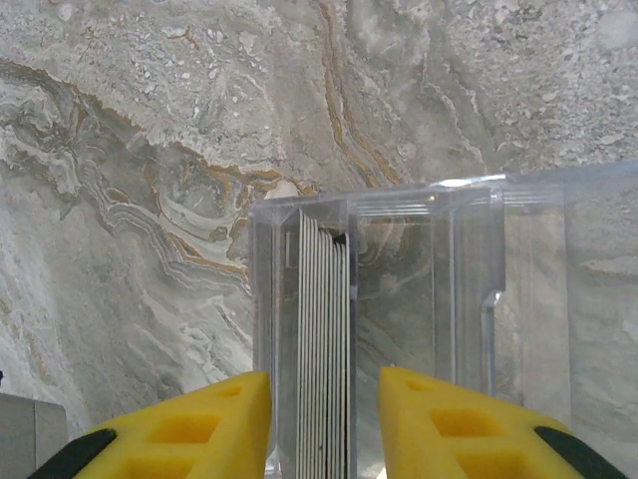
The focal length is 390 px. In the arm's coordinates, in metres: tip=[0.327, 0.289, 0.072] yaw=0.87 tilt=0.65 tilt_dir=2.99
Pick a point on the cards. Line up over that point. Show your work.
Cards: pixel (324, 339)
Spot straight below the gripper: (355, 365)
Gap right in the picture ≈ -0.010 m
Gap up in the picture ≈ 0.007 m
Picture right, in the arm's axes = (cos(yaw), sin(yaw)) = (cos(0.87), sin(0.87)) = (0.645, 0.764)
Picture up, in the arm's axes = (-sin(yaw), cos(yaw)) = (-0.764, 0.645)
Move = gap right × picture right + gap up × picture up = -0.010 × (0.645, 0.764) + 0.007 × (-0.764, 0.645) = (-0.012, -0.003) m
New position = tip + move = (0.327, 0.289) + (-0.012, -0.003) = (0.315, 0.286) m
Length of the move = √((-0.012)² + (-0.003)²) = 0.012 m
Lined up already (within 0.02 m)? 0.012 < 0.02, so yes
